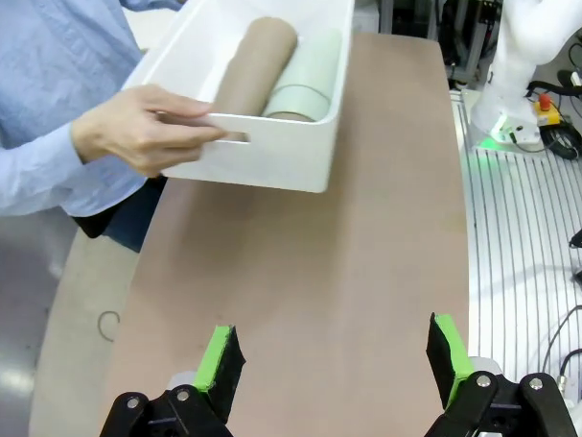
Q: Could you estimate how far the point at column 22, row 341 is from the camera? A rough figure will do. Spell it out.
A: one hundred forty-nine centimetres
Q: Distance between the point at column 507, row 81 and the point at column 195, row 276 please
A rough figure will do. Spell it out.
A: eighty-three centimetres
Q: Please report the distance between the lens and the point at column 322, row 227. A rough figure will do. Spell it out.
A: sixty-one centimetres
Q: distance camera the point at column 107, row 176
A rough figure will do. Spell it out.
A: fifty-nine centimetres
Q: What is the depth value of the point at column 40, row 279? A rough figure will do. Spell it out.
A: one hundred sixty-eight centimetres
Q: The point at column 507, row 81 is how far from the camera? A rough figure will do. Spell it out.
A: sixty-nine centimetres
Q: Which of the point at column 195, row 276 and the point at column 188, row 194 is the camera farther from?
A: the point at column 188, row 194
